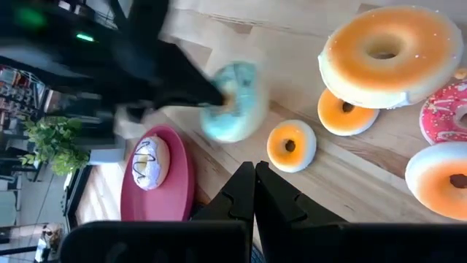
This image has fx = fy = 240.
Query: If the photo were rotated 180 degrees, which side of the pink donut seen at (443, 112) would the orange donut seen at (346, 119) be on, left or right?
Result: right
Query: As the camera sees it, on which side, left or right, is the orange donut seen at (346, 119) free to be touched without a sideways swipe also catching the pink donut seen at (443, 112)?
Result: left
